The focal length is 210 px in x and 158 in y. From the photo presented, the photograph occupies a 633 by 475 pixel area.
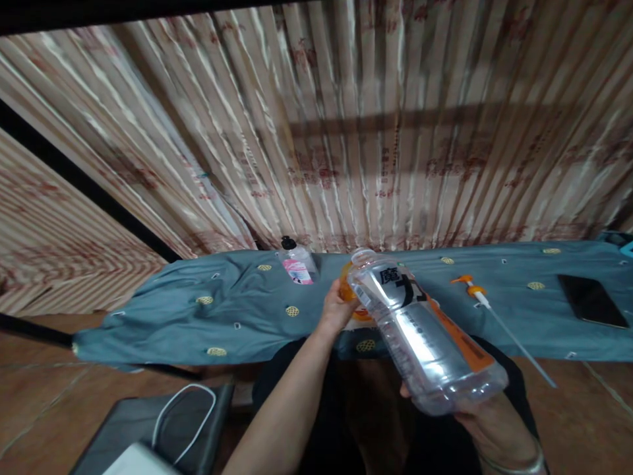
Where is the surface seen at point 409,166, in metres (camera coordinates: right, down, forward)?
(0.374, -0.374, 0.803)

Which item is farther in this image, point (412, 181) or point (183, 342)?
point (412, 181)

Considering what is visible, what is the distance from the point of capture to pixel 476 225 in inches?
36.61

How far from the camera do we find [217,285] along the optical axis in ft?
2.11

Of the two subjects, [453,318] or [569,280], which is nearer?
[453,318]

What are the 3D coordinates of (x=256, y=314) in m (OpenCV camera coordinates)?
(-0.138, 0.246, 0.533)

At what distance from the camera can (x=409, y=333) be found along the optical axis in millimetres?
183

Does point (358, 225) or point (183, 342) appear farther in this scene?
point (358, 225)

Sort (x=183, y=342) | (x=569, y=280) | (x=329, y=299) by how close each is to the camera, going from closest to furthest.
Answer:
(x=329, y=299), (x=183, y=342), (x=569, y=280)

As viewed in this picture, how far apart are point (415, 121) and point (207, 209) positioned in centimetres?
105.5

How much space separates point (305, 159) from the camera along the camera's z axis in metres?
0.86

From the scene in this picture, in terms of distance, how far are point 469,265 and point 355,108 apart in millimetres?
765

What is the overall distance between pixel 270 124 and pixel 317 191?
1.135 feet

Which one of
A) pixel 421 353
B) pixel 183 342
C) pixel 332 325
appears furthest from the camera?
pixel 183 342

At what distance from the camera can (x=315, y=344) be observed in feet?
1.04

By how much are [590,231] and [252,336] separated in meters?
1.58

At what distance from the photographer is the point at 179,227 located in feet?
4.15

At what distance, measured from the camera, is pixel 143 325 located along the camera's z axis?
1.833 ft

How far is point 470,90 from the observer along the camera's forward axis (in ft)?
1.99

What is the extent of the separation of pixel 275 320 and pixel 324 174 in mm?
724

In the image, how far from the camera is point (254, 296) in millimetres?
588

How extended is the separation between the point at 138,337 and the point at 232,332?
0.21 m

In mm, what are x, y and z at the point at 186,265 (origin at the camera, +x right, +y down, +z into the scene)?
(-375, 112, 698)
